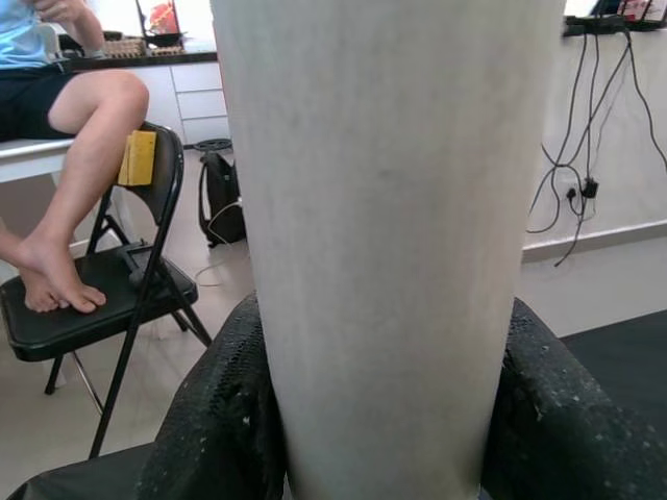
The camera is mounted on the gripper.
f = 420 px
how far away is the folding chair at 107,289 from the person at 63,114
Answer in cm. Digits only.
39.5

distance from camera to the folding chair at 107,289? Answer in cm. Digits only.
86.2

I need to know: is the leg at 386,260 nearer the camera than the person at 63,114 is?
Yes

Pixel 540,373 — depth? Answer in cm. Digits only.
6.1

